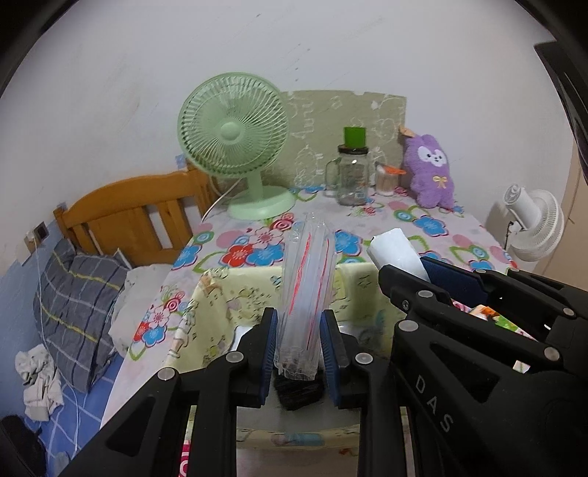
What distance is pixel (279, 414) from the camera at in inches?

7.1

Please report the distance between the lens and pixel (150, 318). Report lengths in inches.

11.4

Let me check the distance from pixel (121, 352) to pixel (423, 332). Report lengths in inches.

24.0

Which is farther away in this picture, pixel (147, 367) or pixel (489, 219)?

pixel (489, 219)

